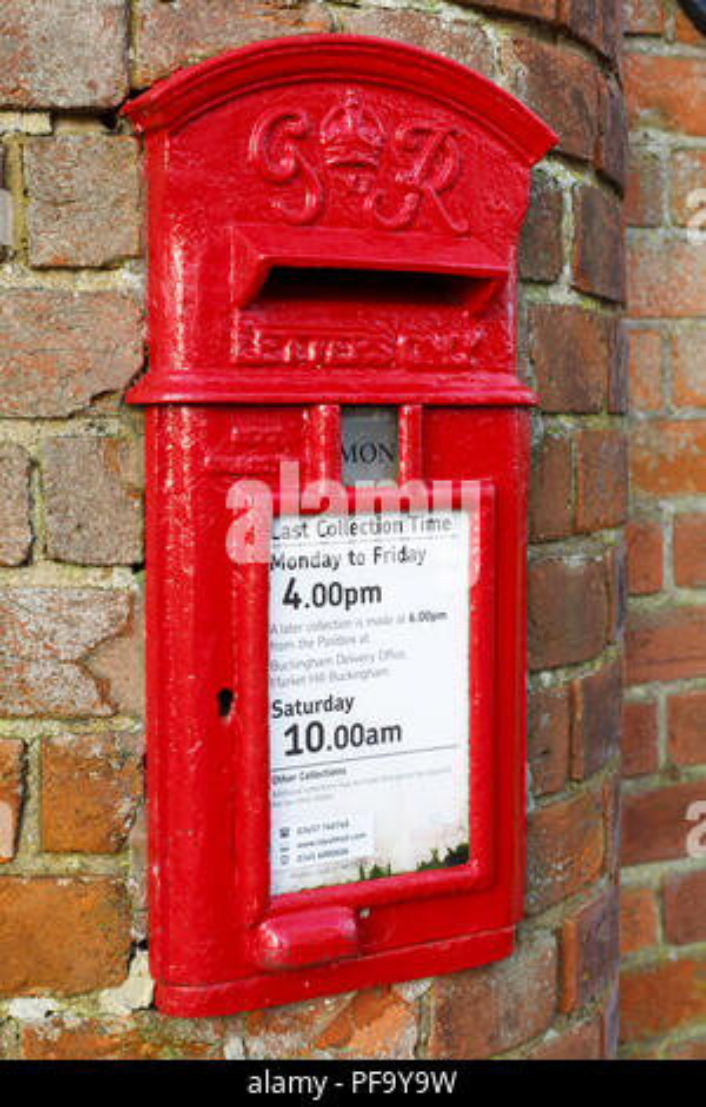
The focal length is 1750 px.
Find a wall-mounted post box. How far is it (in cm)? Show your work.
Pixel: (332, 516)
Opposite edges: (325, 990), (340, 36)
Size in the image = √((340 - 325)² + (990 - 36)²) = 954 px
Actual size ≈ 49.3 cm
Distance from the camera = focal length × actual size / size in the image = 1750 × 49.3 / 954 = 90.4 cm
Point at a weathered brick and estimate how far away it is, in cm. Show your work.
Pixel: (118, 1039)
Opposite edges: (22, 1039), (220, 1039)
Size in the image = 220 - 22 = 198 px
Actual size ≈ 10.6 cm
Distance from the camera = focal length × actual size / size in the image = 1750 × 10.6 / 198 = 93.7 cm
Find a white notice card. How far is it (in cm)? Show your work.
Pixel: (365, 695)
Opposite edges: (356, 879), (375, 516)
Size in the image = √((375 - 356)² + (879 - 516)²) = 363 px
Actual size ≈ 19.2 cm
Distance from the camera = focal length × actual size / size in the image = 1750 × 19.2 / 363 = 92.6 cm
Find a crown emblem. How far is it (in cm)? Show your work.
Pixel: (351, 135)
Opposite edges: (347, 93), (358, 166)
Size in the image = √((358 - 347)² + (166 - 93)²) = 74 px
Actual size ≈ 3.8 cm
Distance from the camera = focal length × actual size / size in the image = 1750 × 3.8 / 74 = 89.9 cm
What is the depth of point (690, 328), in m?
1.240
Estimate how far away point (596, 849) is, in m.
1.081
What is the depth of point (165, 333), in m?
0.888
